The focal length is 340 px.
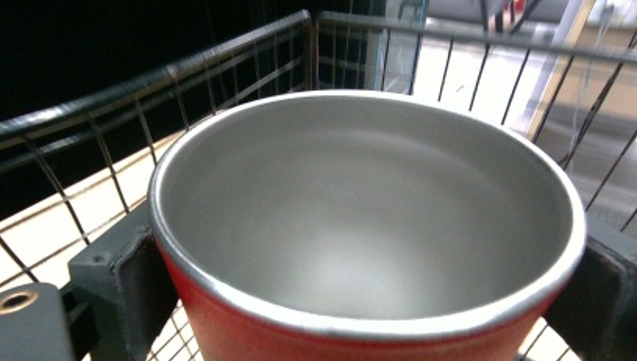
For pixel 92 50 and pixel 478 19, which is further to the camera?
pixel 478 19

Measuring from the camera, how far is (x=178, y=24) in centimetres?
102.6

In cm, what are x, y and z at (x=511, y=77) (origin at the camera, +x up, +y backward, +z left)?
(66.7, -218.6, -124.9)

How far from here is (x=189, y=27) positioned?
1.054 meters

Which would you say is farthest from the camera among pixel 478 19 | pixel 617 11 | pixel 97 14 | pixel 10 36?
pixel 478 19

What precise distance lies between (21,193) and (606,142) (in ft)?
7.366

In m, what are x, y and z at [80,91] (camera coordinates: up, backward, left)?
(0.236, -0.892, 0.631)

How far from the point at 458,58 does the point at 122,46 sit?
227.4 centimetres

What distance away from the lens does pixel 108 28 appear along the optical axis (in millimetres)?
886

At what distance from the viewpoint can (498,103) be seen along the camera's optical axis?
74.32 inches

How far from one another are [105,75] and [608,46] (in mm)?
1471

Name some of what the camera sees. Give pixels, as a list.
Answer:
- red cup [300, 336]

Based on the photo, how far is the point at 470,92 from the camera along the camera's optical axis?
1.993 metres

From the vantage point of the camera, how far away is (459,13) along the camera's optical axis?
263.4 centimetres

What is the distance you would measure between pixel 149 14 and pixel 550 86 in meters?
1.312

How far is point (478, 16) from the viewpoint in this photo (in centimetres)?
259.5

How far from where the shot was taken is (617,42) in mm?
1011

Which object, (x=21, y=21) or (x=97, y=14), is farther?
(x=97, y=14)
